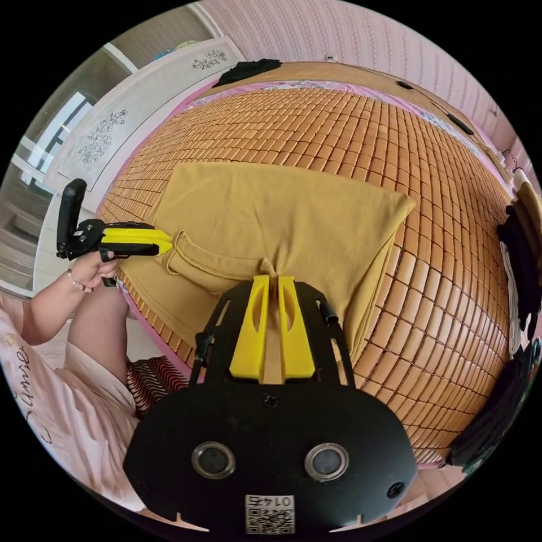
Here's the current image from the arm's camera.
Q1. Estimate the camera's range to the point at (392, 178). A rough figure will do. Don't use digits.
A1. sixteen centimetres

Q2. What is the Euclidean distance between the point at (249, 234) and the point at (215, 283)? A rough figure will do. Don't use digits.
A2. seven centimetres

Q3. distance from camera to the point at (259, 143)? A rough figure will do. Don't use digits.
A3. twenty-four centimetres

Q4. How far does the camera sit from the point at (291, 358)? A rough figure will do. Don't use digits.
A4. six centimetres

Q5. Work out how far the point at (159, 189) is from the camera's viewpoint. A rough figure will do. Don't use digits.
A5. twenty-eight centimetres

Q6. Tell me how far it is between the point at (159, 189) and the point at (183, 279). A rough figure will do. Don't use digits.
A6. twenty-six centimetres

